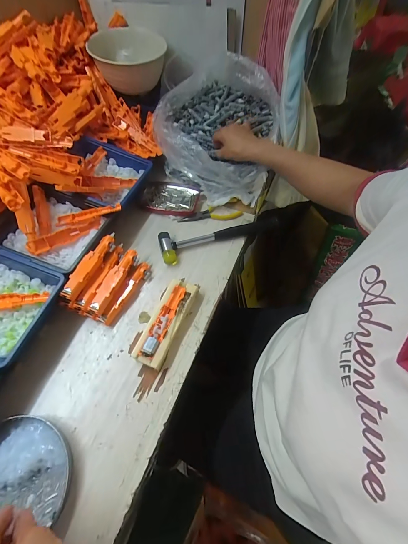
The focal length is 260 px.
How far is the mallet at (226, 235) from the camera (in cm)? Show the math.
Edge pixels: (158, 242), (278, 225)
Physical size across the view ≈ 22.9 cm
Size in the image = sqrt((278 - 158)^2 + (242 - 225)^2) = 121 px
Distance = focal length * physical size / size in the image = 260 * 22.9 / 121 = 49.2 cm
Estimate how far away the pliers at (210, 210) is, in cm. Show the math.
Edge pixels: (177, 221), (237, 203)
Physical size across the view ≈ 12.4 cm
Size in the image = sqrt((237 - 177)^2 + (221 - 203)^2) = 63 px
Distance = focal length * physical size / size in the image = 260 * 12.4 / 63 = 51.2 cm
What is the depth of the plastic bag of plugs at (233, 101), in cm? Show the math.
Edge pixels: (216, 56), (216, 206)
Physical size across the view ≈ 31.5 cm
Size in the image = 206 - 56 = 150 px
Distance = focal length * physical size / size in the image = 260 * 31.5 / 150 = 54.6 cm
